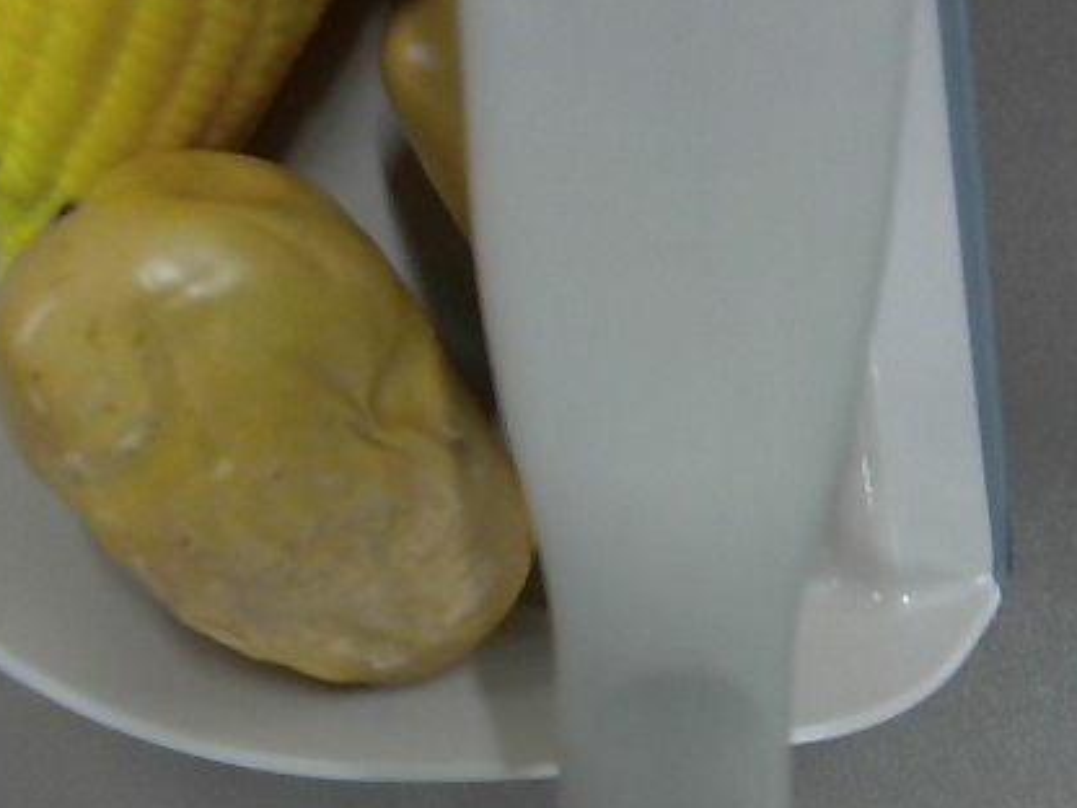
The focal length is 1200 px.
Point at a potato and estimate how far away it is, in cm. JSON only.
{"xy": [226, 379], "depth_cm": 15.0}
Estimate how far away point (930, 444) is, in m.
0.211
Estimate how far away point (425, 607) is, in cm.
16.8
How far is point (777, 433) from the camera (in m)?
0.119
